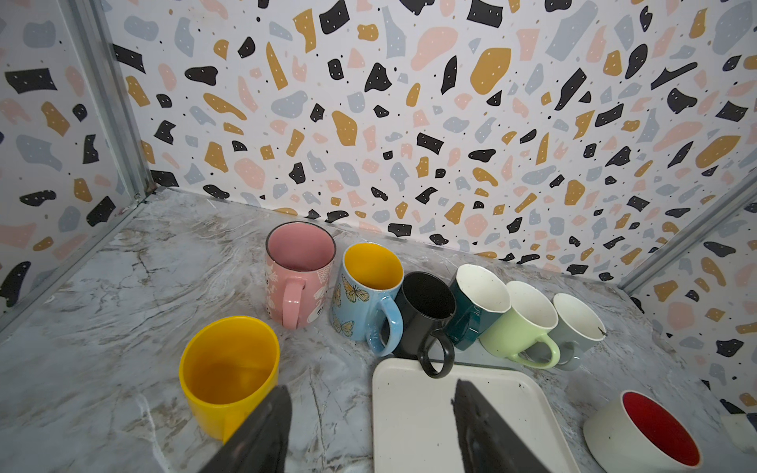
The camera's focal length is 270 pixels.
Prompt: to reach the white mug at (637, 439) the gripper should move how much each direction in its frame
Report lengths in cm.
Response: 32.6 cm to the right, then 25.2 cm down, then 12.7 cm forward.

Prompt: What's the along-axis gap between the gripper tips and the black mug at (424, 299)? Report lengths in cm.
Response: 27.1 cm.

Prompt: gripper pushed 30 cm where it points... still short of the yellow mug at (230, 358)?
Response: No.

Prompt: With respect to the gripper, is the yellow mug at (230, 358) located on the left or on the right?
Response: Left.

Prompt: The black mug at (424, 299), relative to the gripper: left side or right side?
Response: Right.

